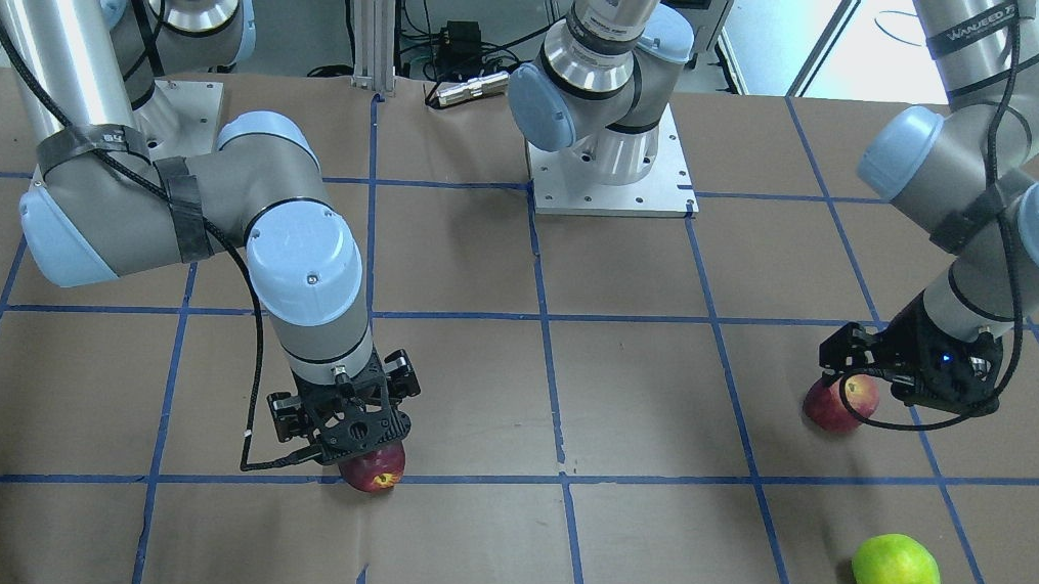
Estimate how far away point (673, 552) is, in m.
0.83
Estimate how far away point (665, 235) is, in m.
1.07
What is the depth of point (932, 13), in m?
0.65
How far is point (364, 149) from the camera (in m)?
1.11
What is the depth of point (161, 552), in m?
0.80
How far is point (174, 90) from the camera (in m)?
1.15
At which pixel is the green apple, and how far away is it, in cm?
(893, 572), 75.8 cm
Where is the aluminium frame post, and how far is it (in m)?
(374, 19), 1.086 m
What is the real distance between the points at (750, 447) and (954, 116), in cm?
42.0
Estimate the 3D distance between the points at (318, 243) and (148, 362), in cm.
52.3
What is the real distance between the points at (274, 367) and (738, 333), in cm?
63.2
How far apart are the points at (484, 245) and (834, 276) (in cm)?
51.3
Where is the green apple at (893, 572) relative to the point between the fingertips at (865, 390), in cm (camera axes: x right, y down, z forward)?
-1.3, 19.2, -6.9
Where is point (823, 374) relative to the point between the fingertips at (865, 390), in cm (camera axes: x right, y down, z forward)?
-5.5, -1.8, -1.2
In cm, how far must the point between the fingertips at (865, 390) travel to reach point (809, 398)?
9.7
